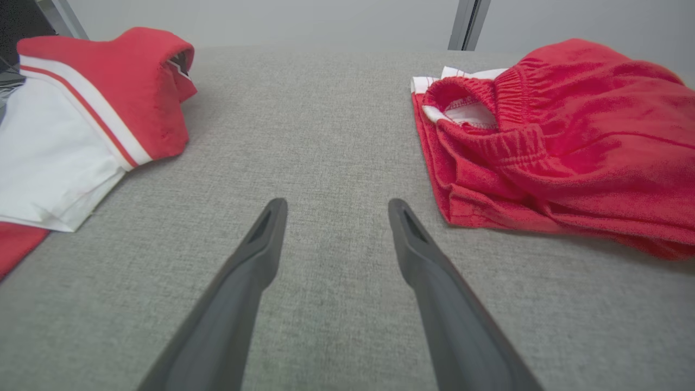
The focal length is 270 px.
depth gap pixel (171,117) vs the shorts located at (570,136) = 4.8 cm
pixel (424,216) depth estimate = 14.8 cm
estimated depth of pixel (573,270) = 12.5 cm
pixel (545,254) ↔ pixel (299,252) distance = 12.5 cm
